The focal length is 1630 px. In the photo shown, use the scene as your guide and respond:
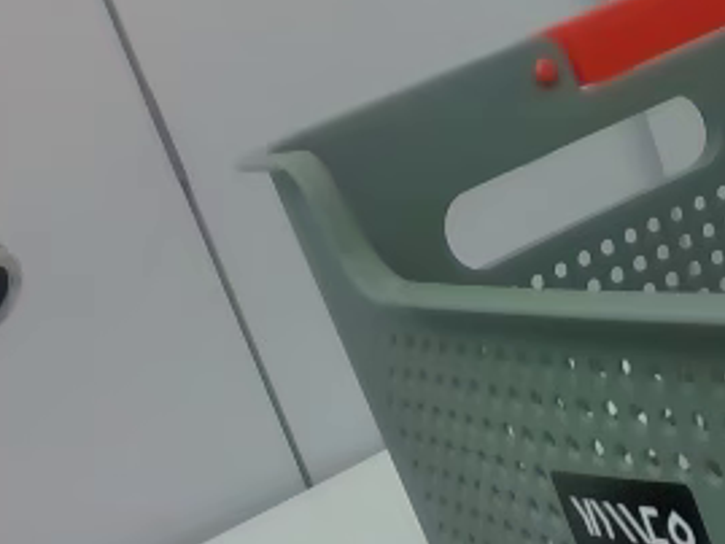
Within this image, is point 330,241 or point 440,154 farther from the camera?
point 440,154

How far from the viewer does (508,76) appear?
538 millimetres

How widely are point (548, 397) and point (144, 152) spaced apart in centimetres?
46.4

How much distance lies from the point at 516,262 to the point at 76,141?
311mm

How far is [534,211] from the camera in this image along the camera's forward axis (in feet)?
2.85

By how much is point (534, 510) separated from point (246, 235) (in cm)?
43.6

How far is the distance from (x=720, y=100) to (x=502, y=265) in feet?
0.33

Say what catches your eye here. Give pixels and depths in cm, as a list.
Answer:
- pale wall panels (206, 82): 80.7 cm

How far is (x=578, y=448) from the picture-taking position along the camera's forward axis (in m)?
0.37

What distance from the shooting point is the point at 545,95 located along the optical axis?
0.54 meters

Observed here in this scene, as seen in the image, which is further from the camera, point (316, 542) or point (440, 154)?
point (316, 542)

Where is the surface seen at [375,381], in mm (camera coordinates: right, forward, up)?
(4, 458, -30)

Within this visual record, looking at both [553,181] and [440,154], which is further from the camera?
[553,181]

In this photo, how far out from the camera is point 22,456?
787 millimetres

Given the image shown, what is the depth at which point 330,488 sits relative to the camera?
2.678ft

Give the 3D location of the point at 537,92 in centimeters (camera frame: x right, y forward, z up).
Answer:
(5.8, 54.2, 5.9)

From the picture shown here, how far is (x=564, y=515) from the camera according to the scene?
0.39 meters

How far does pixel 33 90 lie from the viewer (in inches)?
30.66
